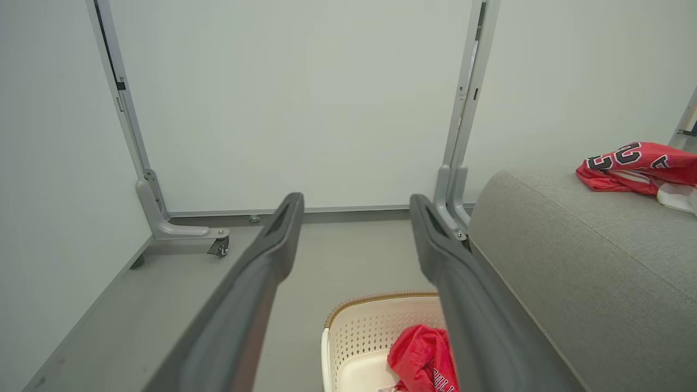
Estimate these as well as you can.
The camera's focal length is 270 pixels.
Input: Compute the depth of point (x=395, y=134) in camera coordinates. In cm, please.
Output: 87.4 cm
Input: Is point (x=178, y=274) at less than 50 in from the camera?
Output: yes
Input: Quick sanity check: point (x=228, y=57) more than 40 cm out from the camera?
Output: yes
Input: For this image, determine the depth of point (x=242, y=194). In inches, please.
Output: 35.2 in
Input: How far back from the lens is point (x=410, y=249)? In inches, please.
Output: 34.9 in
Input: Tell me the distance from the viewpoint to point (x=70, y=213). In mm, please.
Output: 499 mm
